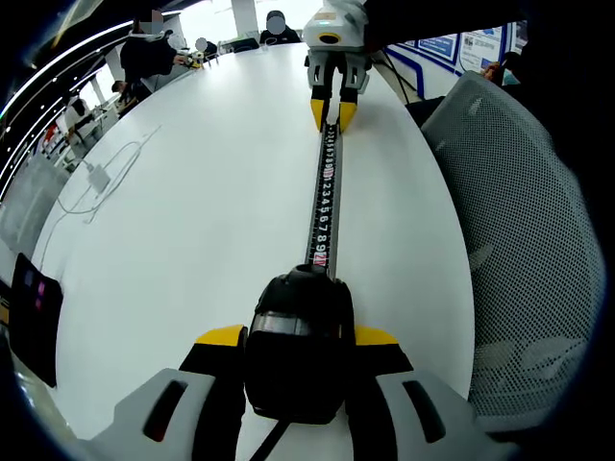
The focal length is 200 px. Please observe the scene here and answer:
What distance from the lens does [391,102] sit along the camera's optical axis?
0.346 metres

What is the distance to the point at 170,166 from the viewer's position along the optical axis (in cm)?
27.7

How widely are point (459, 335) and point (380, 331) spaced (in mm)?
125

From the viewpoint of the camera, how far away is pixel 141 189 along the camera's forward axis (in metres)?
0.257

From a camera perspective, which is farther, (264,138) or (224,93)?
(224,93)

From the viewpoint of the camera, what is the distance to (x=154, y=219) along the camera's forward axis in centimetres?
21.9

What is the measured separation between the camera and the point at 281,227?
20.2 centimetres

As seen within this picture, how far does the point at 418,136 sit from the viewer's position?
0.279 meters

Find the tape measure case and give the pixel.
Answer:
(297, 351)

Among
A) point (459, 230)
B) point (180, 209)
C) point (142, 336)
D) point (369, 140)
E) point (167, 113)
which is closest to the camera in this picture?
point (142, 336)

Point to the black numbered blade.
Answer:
(325, 192)

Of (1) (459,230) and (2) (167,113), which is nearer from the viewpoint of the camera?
(1) (459,230)

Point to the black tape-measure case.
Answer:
(293,374)

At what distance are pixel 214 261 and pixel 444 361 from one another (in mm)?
242

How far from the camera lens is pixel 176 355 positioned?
0.136 metres

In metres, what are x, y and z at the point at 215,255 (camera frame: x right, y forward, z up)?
(-0.086, 0.189, -0.022)

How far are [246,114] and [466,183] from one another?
39.7 cm

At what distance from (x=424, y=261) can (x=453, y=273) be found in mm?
39

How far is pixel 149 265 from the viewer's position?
7.26 inches

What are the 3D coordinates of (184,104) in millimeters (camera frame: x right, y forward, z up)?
(-356, 448, 394)
